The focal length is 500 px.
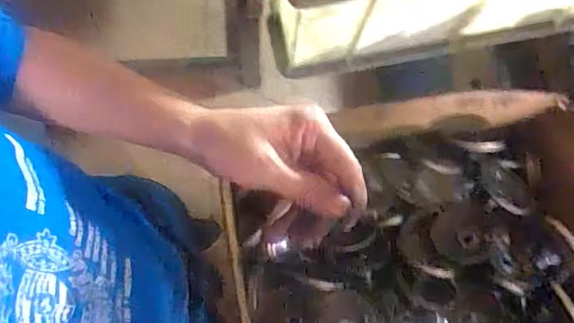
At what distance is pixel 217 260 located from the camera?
0.567 meters

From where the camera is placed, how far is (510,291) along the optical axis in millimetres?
614

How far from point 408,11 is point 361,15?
45mm

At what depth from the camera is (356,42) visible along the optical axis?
471 millimetres

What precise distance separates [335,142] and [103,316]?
0.628 feet

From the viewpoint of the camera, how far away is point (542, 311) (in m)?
0.627

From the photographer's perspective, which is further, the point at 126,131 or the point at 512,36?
the point at 512,36

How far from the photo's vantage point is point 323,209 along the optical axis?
0.299 m

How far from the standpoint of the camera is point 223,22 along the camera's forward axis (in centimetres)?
153.3

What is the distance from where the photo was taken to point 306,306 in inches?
22.21

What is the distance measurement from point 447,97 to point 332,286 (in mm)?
271

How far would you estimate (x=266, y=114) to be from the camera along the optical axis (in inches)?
12.27

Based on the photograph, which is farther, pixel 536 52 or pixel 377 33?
pixel 536 52

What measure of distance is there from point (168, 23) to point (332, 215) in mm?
1407

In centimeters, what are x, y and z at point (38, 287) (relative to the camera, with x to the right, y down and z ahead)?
(-14.4, 7.3, 28.1)

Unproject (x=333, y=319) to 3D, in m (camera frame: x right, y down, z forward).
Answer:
(0.053, 0.179, 0.563)

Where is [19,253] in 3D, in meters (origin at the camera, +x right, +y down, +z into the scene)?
(-0.151, 0.052, 0.273)

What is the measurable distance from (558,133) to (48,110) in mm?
587

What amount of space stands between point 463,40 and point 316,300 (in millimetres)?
321

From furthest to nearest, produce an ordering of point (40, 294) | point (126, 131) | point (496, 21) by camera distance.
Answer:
point (496, 21) → point (126, 131) → point (40, 294)

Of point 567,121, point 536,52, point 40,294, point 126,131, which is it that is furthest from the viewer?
point 536,52

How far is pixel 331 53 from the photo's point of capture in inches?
19.07

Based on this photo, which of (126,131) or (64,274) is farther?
(126,131)
